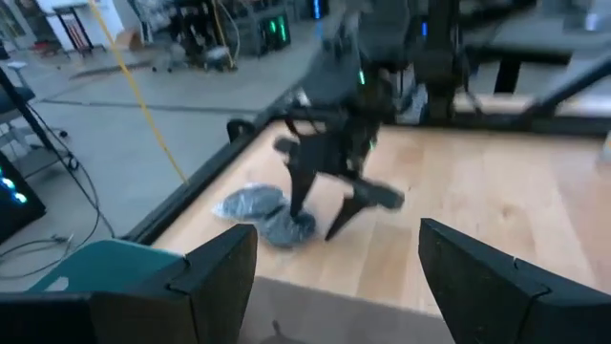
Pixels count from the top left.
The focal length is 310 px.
For this image, is the camera closer to the spot at pixel (572,92) or not, when compared with the spot at pixel (280,23)? Return a boolean.
Answer: True
For this image, is the camera closer to the spot at pixel (292,193) or not, when compared with the spot at pixel (55,119)? Return a boolean.
Answer: True
For this image, is the camera closer to the spot at pixel (311,43) or not, when compared with the spot at pixel (196,92)? Return a boolean.
Answer: False
How far does the spot at pixel (55,119) sit from the spot at pixel (572,92)? Give it in metres.
Answer: The direct distance between the spot at pixel (572,92) and the spot at pixel (55,119) works out to 4.41 metres.
What's the z-distance of the spot at pixel (311,39) from the camera? Give it in metres.
Answer: The distance between the lens and the spot at pixel (311,39) is 4.92 metres.
Estimate the true distance between the spot at pixel (196,92) and the spot at pixel (311,39). Give it in metres.
Answer: The vector from the spot at pixel (196,92) to the spot at pixel (311,39) has a length of 2.25 metres.
